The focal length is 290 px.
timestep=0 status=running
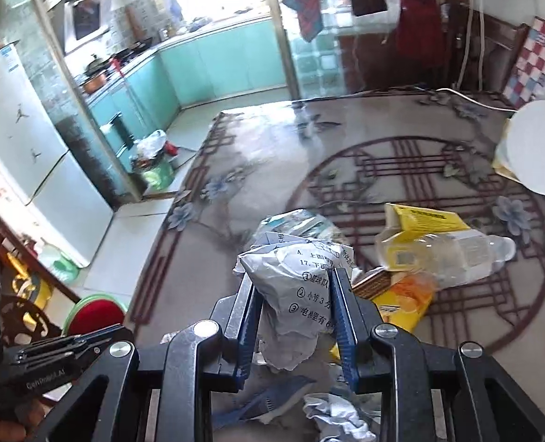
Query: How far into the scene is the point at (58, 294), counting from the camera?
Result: approximately 1.50 m
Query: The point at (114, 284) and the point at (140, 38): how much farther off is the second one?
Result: approximately 1.16 m
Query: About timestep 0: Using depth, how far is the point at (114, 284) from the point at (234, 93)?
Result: approximately 2.11 m
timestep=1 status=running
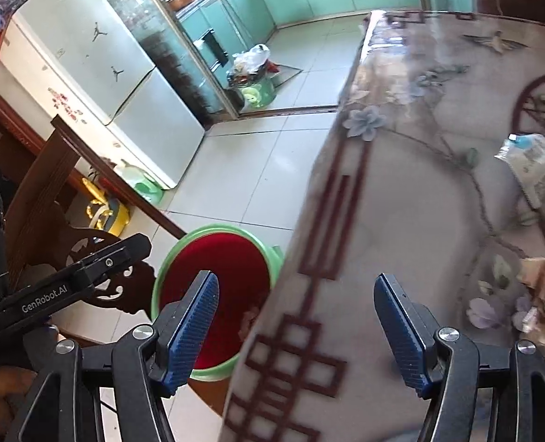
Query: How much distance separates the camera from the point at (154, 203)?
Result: approximately 1.69 m
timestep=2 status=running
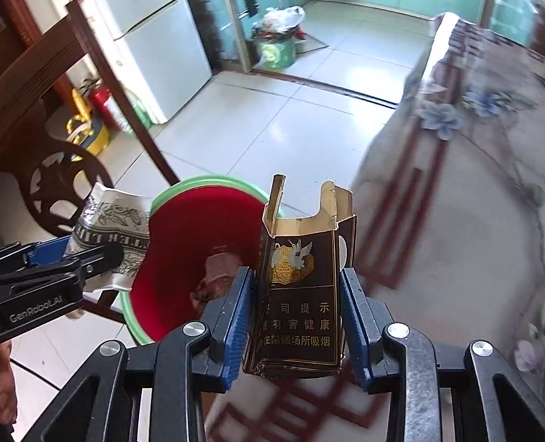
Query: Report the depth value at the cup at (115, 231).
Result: approximately 0.19 m
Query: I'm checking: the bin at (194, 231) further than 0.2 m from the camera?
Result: yes
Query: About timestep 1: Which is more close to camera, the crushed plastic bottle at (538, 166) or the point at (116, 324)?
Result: the crushed plastic bottle at (538, 166)
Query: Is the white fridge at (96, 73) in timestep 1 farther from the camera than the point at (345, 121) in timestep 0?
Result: yes
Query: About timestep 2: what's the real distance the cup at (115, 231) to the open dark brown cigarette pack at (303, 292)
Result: approximately 0.15 m
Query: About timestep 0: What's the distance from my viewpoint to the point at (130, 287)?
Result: approximately 1.41 m
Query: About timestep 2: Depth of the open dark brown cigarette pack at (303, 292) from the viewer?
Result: approximately 0.11 m
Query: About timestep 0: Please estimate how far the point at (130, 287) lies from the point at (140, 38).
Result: approximately 2.89 m
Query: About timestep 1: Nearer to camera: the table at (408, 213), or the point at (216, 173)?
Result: the table at (408, 213)
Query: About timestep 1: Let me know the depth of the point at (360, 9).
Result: approximately 1.94 m
